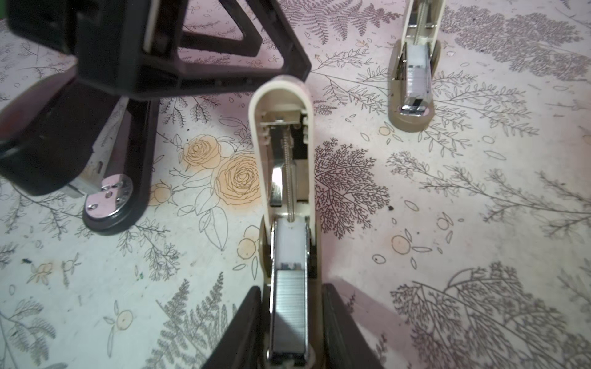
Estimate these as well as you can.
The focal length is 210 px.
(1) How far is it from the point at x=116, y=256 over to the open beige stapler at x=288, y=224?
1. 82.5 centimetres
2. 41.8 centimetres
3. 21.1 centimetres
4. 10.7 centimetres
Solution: 4. 10.7 centimetres
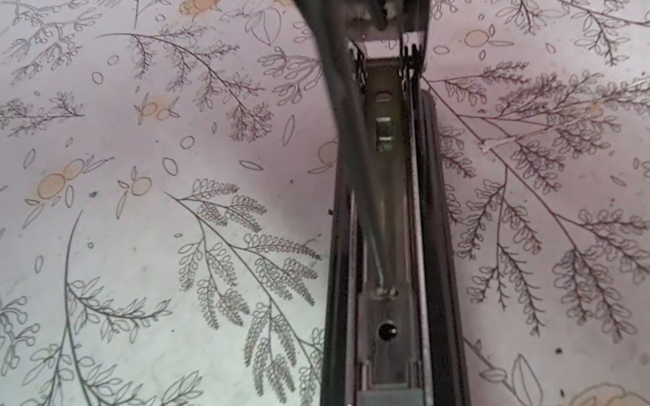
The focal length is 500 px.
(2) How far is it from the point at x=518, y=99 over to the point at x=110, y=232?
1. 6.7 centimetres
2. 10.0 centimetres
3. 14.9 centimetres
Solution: 3. 14.9 centimetres
